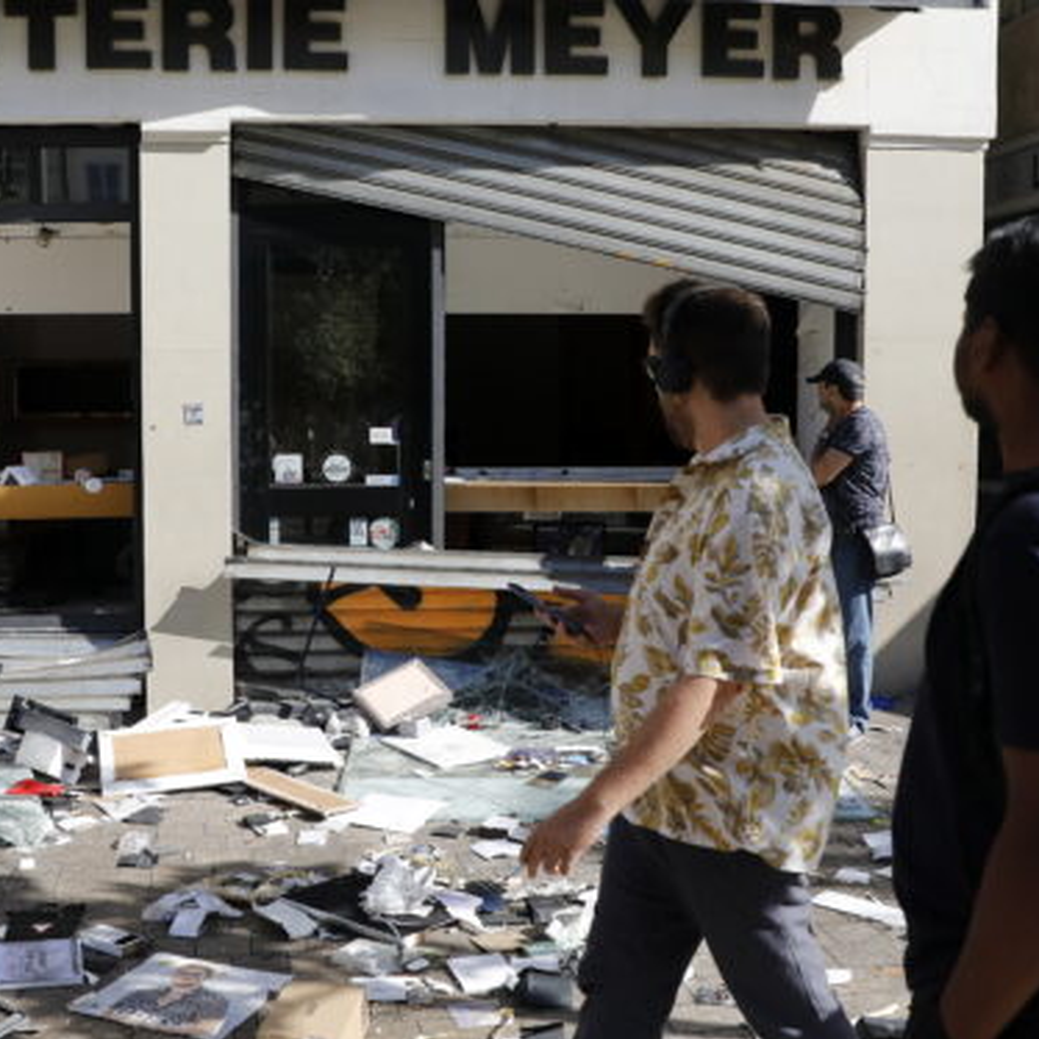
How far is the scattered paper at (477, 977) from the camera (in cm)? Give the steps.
Endpoints: (448, 975), (517, 969)
Real size ≈ 22.2 cm
Size in pixels = sqrt((517 - 448)^2 + (975 - 969)^2) = 69 px
Focal length ≈ 1460 px
Depth = focal length * real size / size in pixels = 1460 * 22.2 / 69 = 469.7 cm
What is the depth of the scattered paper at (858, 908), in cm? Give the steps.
Endpoints: (812, 896), (904, 925)
Real size ≈ 35.0 cm
Size in pixels = sqrt((904 - 812)^2 + (925 - 896)^2) = 96 px
Depth = focal length * real size / size in pixels = 1460 * 35.0 / 96 = 532.3 cm
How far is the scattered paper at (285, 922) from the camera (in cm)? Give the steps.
Endpoints: (251, 909), (318, 930)
Real size ≈ 24.7 cm
Size in pixels = sqrt((318 - 251)^2 + (930 - 909)^2) = 70 px
Depth = focal length * real size / size in pixels = 1460 * 24.7 / 70 = 515.2 cm
